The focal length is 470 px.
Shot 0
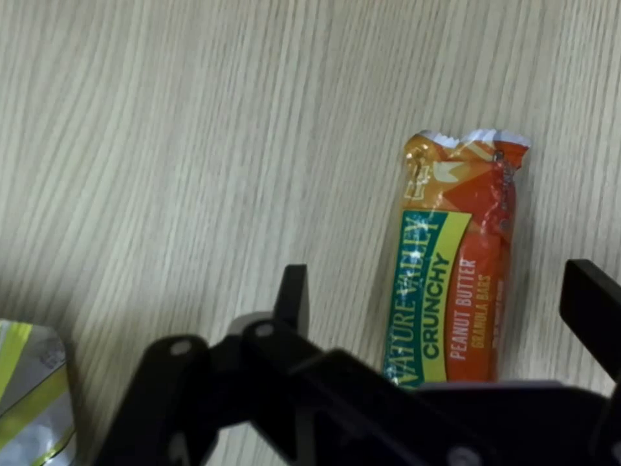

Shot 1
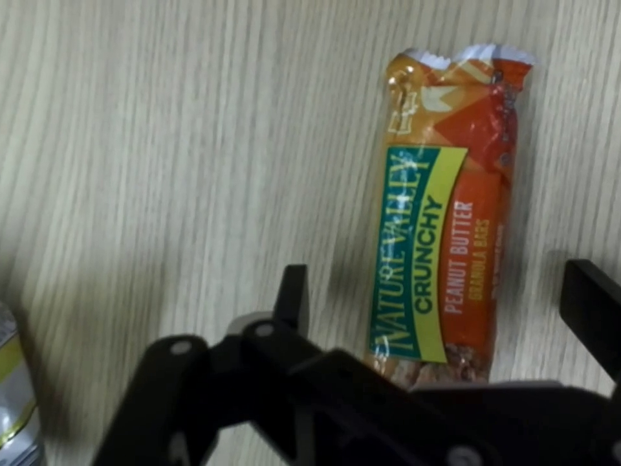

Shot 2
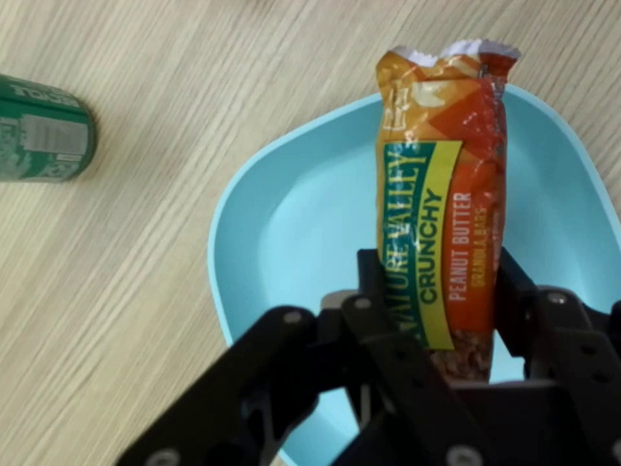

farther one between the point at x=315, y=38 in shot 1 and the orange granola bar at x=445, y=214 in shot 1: point at x=315, y=38 in shot 1
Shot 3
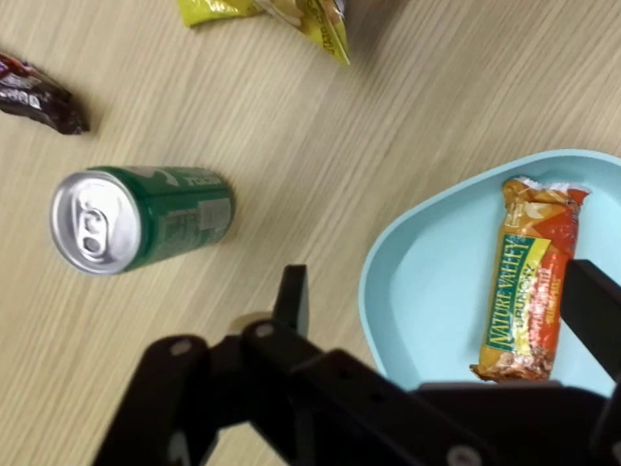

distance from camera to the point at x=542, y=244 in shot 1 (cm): 16.0
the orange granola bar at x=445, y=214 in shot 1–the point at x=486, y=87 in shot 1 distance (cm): 4.0
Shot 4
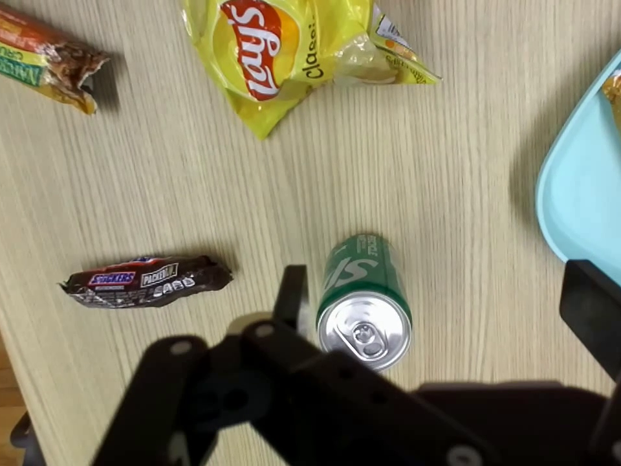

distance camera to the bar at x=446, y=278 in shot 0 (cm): 16.0
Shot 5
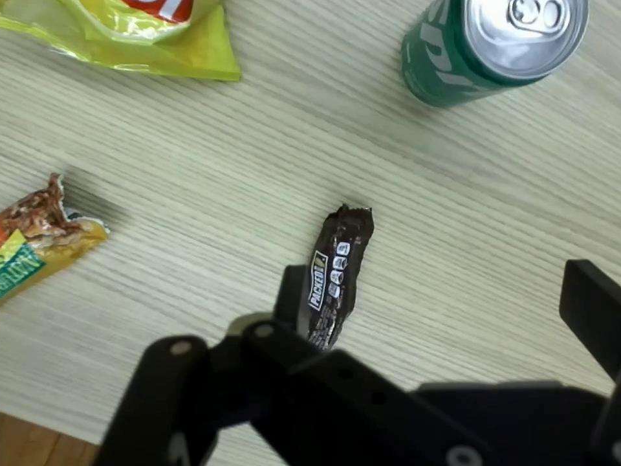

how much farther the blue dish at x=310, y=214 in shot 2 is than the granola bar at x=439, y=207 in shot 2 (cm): 11.8
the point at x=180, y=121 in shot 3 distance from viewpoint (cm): 34.3
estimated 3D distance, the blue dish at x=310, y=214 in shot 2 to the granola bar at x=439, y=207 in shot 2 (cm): 12.4
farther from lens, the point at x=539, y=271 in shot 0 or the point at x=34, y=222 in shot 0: point at x=34, y=222 in shot 0
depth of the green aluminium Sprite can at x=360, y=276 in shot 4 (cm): 27.6
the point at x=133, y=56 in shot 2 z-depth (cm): 28.4
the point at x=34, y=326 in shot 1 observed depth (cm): 20.6
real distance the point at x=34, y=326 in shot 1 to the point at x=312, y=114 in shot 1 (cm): 14.5
